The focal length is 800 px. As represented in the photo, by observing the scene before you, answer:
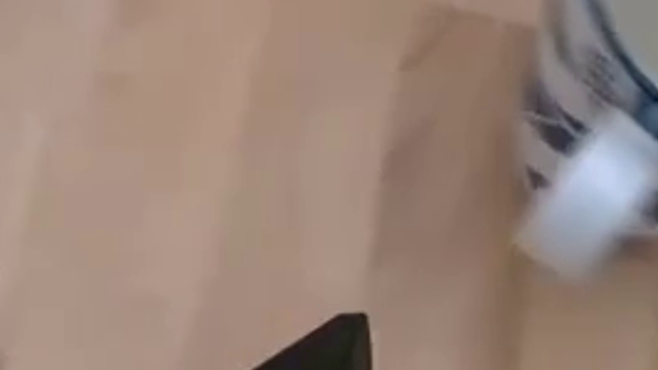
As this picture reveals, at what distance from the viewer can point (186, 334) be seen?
0.24 metres

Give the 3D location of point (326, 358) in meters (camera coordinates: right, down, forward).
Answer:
(0.000, 0.019, 0.091)

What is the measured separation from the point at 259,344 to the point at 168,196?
52mm

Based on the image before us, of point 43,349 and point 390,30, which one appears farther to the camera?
point 390,30

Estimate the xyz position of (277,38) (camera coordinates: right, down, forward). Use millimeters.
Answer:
(-15, -47, 271)

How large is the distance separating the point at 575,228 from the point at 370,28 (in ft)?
0.44

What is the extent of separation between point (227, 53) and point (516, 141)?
9.7 cm

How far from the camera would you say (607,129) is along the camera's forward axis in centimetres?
15.9

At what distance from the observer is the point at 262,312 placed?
0.24m

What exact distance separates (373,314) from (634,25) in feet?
0.40

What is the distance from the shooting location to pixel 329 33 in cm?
27.2

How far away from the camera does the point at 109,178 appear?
255 mm

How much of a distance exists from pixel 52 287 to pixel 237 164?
62 mm

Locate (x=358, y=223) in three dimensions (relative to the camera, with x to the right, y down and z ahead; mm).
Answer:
(10, 12, 252)

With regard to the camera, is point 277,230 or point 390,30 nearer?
point 277,230

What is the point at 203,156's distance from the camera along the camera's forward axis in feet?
0.85

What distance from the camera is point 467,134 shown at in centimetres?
26.3

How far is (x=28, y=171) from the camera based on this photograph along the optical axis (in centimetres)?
25.5

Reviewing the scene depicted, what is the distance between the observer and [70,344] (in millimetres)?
240

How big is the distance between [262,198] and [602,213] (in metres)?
0.12
